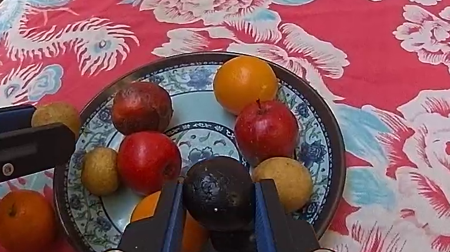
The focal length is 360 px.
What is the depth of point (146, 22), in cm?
29.2
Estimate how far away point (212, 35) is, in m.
0.27
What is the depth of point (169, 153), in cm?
16.5
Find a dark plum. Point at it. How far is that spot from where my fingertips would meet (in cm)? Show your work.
Where the fingertips would meet: at (224, 198), depth ≈ 12.9 cm
Dark plum: at (219, 192), depth ≈ 11.2 cm
Forward = object depth − fingertip depth = 11.2 − 12.9 = -1.7 cm
Right of the fingertips ≈ -0.2 cm
Down from the fingertips ≈ -0.7 cm
Straight-line distance = √(forward² + right² + down²) = √((-1.7)² + (-0.2)² + (-0.7)²) = 1.8 cm
